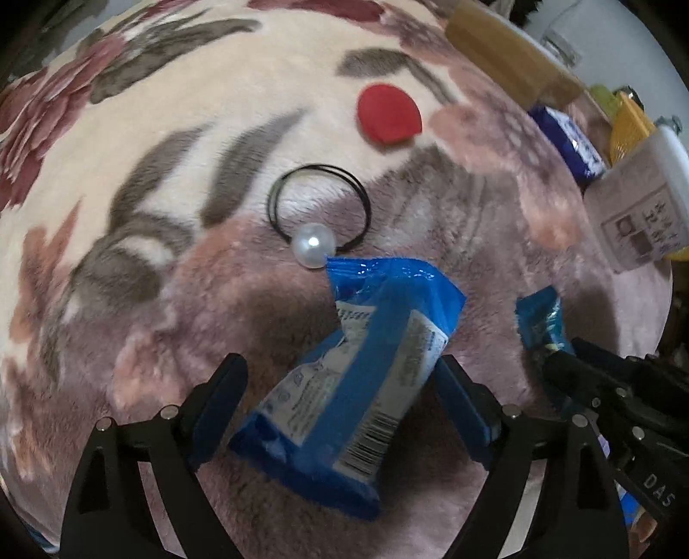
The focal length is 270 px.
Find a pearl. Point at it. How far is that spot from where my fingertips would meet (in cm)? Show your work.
Where the fingertips would meet: at (343, 356), depth: about 13.1 cm
Pearl: at (314, 243), depth: about 12.9 cm
Forward = object depth - fingertip depth = 12.9 - 13.1 = -0.2 cm
Right of the fingertips: about -1.4 cm
Down from the fingertips: about -5.6 cm
Distance = sqrt(forward^2 + right^2 + down^2) = sqrt((-0.2)^2 + (-1.4)^2 + (-5.6)^2) = 5.8 cm
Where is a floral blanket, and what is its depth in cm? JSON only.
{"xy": [144, 150], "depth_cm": 13.0}
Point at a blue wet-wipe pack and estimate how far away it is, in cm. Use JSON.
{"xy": [398, 313], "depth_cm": 10.3}
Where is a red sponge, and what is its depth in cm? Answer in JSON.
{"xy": [388, 115], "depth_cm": 13.3}
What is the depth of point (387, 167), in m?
0.150
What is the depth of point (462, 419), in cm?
7.9
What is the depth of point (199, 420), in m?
0.066
